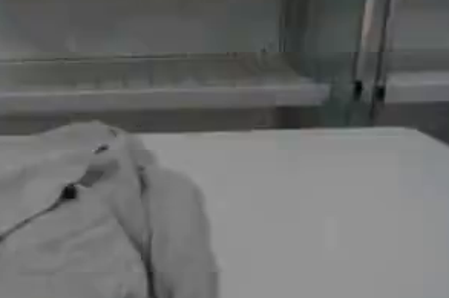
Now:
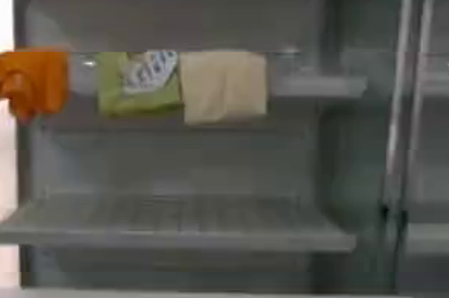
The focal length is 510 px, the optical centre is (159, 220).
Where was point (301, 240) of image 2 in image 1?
[266, 93]
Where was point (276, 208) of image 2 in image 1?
[238, 63]
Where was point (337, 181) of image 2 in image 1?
[308, 25]
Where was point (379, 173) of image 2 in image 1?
[358, 2]
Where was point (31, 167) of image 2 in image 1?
out of view
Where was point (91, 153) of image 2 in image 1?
[19, 6]
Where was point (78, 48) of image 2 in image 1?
out of view
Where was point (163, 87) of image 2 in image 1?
out of view
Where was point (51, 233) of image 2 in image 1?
out of view
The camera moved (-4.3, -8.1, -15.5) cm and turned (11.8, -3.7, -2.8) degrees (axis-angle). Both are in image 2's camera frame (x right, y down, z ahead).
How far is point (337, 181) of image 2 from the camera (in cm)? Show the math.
In image 1: (308, 25)
Lens distortion: small
With the camera's turn undone = (308, 25) rotated by (-11.8, 3.7, 2.8) degrees = (342, 143)
Parallax in y = 143 - 181 = -38 px
Pixels from centre = 143 - 220 = -77 px
Depth = (focal length · move down - pixels from centre · move ahead) / parallax = (510 · (-8.1) - (-77) · (-15.5)) / (-38) = (-4131 - 1193.5) / (-38) = -5324.5 / (-38) = 140.1 cm
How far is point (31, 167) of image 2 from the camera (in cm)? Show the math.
In image 1: out of view, so can't triangulate
Estimated depth ≈ 159.6 cm
